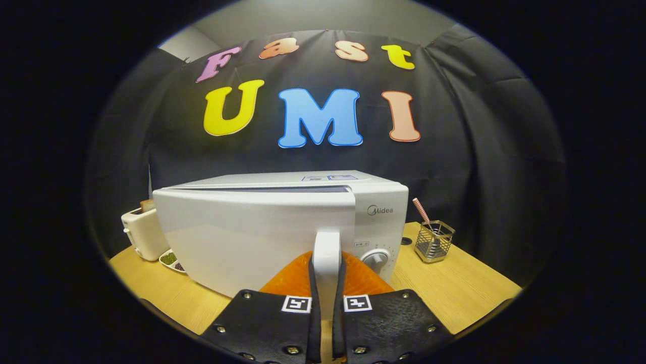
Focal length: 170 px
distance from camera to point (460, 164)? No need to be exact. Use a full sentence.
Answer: The estimated depth of point (460, 164) from the camera is 55 centimeters.
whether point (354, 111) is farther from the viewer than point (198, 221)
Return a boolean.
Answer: True
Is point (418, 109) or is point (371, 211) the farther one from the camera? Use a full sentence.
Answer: Checking point (418, 109) against point (371, 211), the farther from the camera turns out to be point (418, 109).
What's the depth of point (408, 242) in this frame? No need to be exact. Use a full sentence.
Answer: From where the picture was taken, point (408, 242) is about 45 centimeters away.
